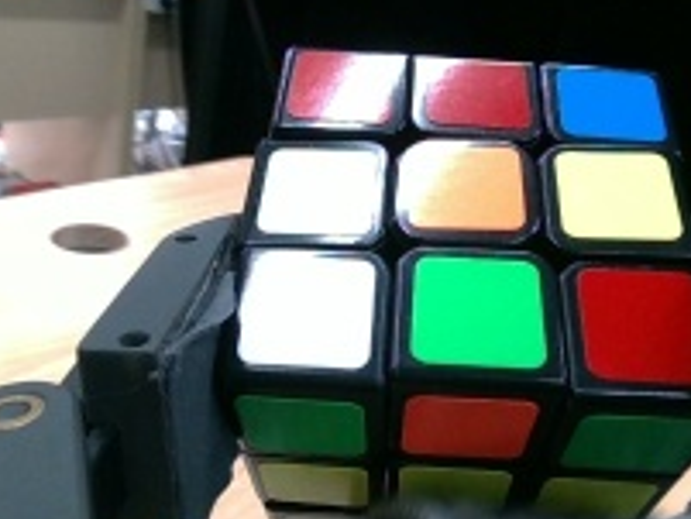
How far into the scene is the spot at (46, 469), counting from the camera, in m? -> 0.064 m
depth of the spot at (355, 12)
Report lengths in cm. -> 141.2 cm
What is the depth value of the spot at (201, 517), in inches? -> 3.3 in
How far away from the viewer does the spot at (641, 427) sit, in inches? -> 3.3 in
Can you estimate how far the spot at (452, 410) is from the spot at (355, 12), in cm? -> 141.3 cm
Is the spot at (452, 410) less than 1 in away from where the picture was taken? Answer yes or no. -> no
